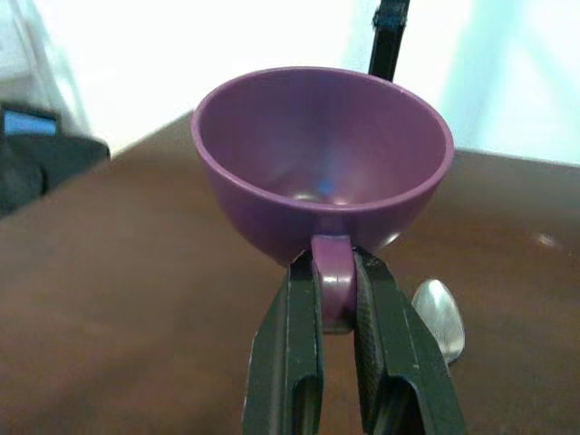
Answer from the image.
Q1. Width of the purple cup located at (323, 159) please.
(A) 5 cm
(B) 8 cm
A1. B

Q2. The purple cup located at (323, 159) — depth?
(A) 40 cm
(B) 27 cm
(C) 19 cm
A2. C

